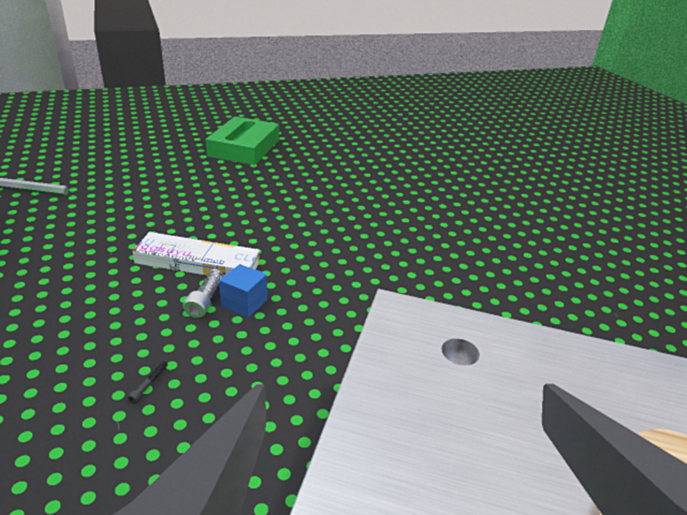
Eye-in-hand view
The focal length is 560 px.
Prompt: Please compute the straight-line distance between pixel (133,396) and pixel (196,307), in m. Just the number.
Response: 0.078

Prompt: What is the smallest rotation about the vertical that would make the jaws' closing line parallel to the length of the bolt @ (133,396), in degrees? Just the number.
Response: 69

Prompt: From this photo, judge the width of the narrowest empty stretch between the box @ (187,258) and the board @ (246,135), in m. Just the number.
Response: 0.158

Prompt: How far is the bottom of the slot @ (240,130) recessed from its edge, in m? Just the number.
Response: 0.010

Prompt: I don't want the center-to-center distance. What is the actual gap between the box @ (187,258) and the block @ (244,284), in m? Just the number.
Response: 0.008

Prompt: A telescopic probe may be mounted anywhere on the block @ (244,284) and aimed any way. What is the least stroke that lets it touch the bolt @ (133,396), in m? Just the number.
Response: 0.060

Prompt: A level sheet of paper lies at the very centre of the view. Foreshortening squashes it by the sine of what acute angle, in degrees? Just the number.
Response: 35

